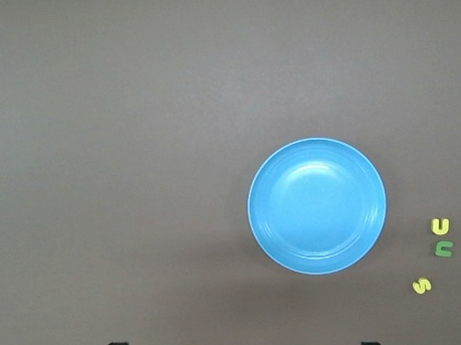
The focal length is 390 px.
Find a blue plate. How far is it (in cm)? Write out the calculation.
Location: (318, 196)
Edge pixels: (248, 206), (386, 206)
Size in the image = 386 - 248 = 138 px
True size ≈ 19.7 cm
Distance = focal length × true size / size in the image = 390 × 19.7 / 138 = 55.7 cm
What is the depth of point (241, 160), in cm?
57.6
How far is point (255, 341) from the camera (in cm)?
61.0
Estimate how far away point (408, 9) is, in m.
0.542
